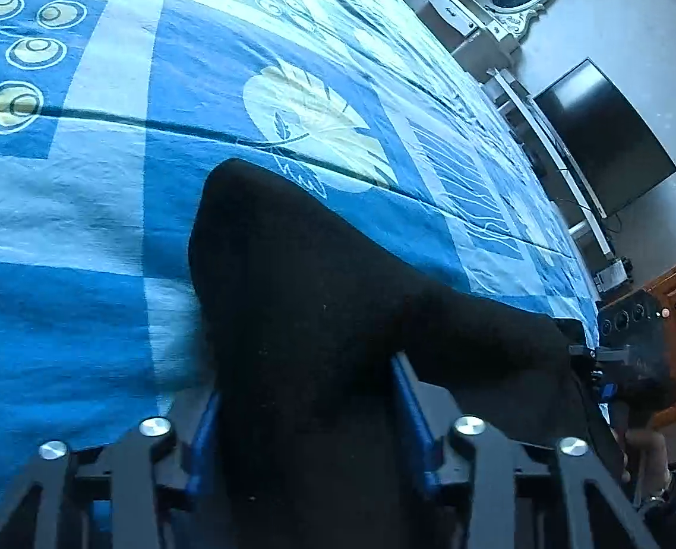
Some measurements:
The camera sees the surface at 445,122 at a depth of 46.6 cm.
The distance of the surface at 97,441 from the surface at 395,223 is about 20.5 cm.
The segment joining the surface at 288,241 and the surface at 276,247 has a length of 0.4 cm.
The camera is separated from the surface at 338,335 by 10.8 cm.
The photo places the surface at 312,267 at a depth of 10.8 cm.
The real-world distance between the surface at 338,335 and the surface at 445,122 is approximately 45.3 cm.
